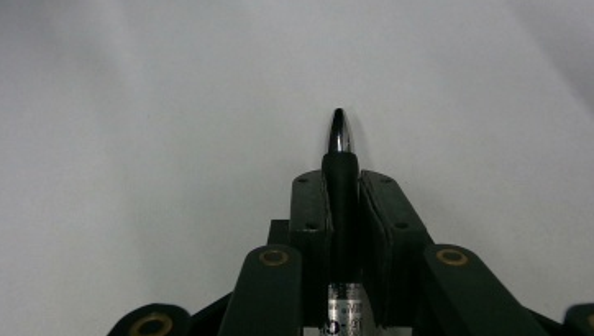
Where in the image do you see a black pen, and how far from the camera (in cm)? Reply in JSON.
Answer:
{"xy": [340, 166], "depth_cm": 9.1}

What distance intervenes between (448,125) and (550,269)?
53 mm

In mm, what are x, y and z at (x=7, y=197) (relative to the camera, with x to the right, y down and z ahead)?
(-103, 11, 130)

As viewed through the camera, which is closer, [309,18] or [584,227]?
[584,227]

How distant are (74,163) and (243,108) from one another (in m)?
0.064

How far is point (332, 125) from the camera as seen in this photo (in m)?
0.120

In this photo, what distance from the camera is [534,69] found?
11.8 cm

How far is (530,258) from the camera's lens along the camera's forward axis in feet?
0.333

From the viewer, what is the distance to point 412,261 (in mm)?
68

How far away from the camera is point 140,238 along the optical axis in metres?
0.119

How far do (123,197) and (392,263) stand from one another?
0.316 ft

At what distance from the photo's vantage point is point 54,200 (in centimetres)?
12.7

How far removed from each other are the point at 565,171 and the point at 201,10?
14.2 cm

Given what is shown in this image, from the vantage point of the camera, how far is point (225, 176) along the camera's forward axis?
122mm

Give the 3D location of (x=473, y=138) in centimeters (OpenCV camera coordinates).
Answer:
(5.8, -1.0, 11.4)

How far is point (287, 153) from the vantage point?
0.397 feet
